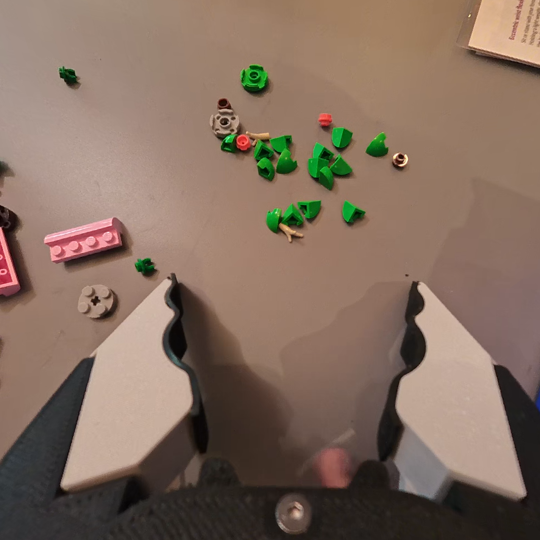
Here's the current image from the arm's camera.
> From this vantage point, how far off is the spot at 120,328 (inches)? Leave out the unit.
3.9
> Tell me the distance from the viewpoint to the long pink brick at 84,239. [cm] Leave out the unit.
16.0
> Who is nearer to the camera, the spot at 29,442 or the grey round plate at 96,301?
spot at 29,442
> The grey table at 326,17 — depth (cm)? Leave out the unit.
20.7
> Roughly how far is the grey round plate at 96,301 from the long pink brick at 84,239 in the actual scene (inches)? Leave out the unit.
1.2
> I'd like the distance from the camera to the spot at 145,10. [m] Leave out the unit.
0.218
